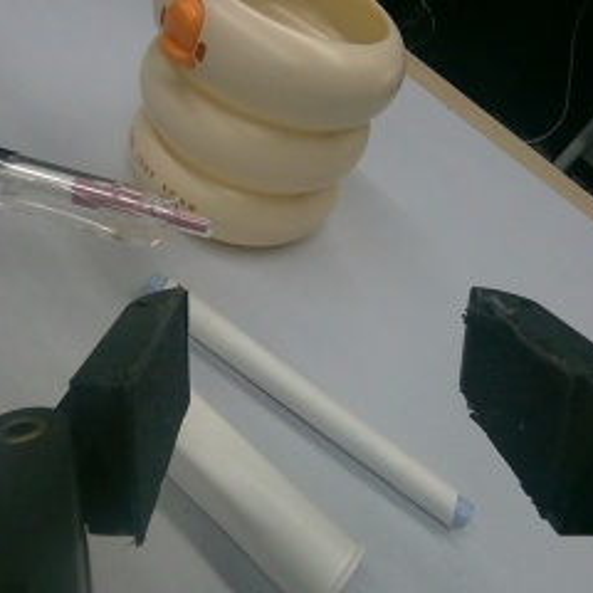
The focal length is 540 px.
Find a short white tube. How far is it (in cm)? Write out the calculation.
Pixel: (302, 549)
Edges: (227, 534), (282, 474)
Size in pixels = √((282 - 227)² + (534 - 474)²) = 81 px
Real size ≈ 2.3 cm
Distance = focal length × real size / size in pixels = 540 × 2.3 / 81 = 15.3 cm
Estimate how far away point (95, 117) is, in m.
0.272
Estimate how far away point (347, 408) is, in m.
0.201
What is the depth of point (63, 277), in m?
0.206
